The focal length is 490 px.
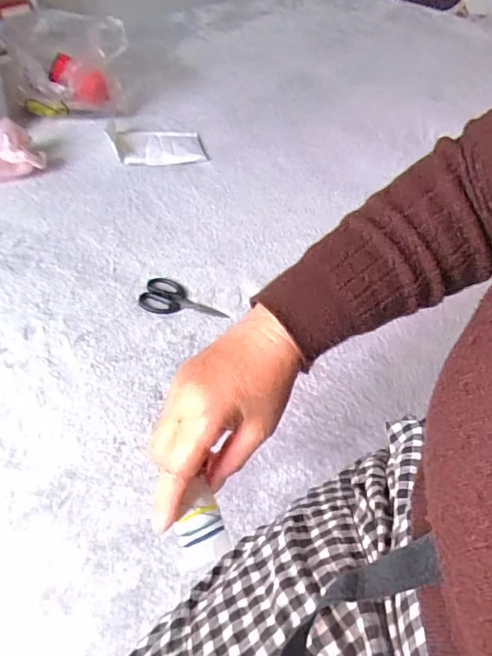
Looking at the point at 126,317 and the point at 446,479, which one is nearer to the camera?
the point at 446,479

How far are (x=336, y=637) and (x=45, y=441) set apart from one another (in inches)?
12.72

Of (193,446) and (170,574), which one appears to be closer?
(193,446)

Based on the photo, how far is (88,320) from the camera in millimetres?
605

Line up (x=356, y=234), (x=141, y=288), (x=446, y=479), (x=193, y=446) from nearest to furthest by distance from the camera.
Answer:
(x=446, y=479), (x=193, y=446), (x=356, y=234), (x=141, y=288)

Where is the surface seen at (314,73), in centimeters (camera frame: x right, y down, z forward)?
(16.8, -63.0, 119.2)

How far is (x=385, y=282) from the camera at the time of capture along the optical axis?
327 millimetres

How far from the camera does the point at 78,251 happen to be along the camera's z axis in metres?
0.69

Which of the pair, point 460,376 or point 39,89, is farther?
point 39,89

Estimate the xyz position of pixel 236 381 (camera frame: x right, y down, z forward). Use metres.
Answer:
(-0.006, 0.033, 0.304)

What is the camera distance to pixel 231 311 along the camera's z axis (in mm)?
658

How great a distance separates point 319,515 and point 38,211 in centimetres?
61.0

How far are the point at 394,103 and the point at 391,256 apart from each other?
3.059 ft

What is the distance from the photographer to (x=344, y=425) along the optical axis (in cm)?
55.4

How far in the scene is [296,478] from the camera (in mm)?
501

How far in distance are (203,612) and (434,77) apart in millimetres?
1289

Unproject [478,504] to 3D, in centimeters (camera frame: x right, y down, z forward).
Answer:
(8.9, 6.7, 19.1)

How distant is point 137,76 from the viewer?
1.10 m

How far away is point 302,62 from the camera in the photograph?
48.43 inches

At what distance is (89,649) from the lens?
1.244 ft

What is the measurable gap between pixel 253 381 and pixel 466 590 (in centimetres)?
15.6

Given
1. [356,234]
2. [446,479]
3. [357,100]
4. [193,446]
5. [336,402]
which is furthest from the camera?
[357,100]

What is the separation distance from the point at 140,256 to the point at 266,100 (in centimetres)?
57.0
